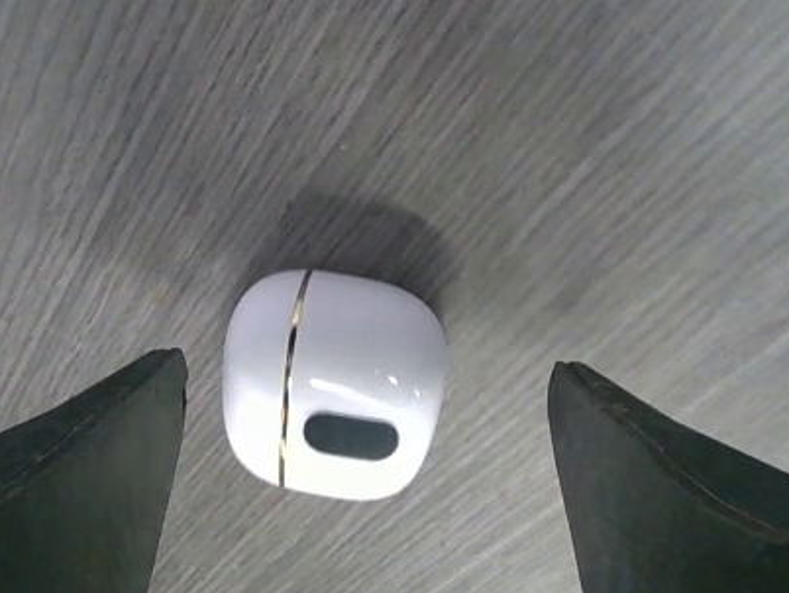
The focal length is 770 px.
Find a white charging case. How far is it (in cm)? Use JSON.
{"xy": [332, 360], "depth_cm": 14.3}
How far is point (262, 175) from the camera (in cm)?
14.8
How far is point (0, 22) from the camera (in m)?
0.138
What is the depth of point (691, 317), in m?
0.153
